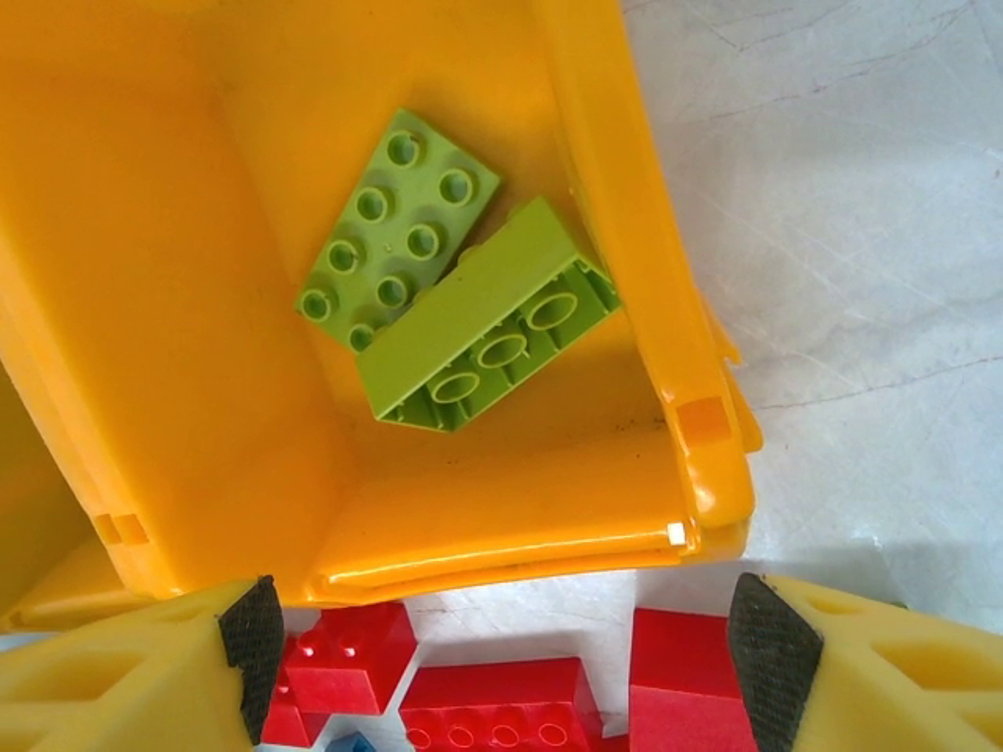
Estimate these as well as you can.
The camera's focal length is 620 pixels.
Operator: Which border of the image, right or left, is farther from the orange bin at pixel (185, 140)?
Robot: right
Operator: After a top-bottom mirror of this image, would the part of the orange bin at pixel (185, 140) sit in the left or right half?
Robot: left
